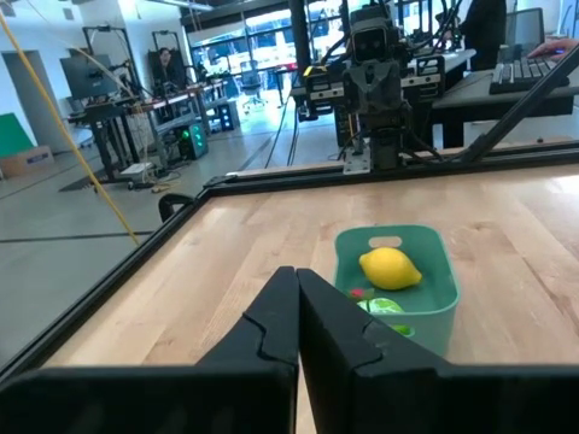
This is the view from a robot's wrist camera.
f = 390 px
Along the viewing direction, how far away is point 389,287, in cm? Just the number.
40

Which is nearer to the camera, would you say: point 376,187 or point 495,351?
point 495,351

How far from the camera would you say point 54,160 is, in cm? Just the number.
558

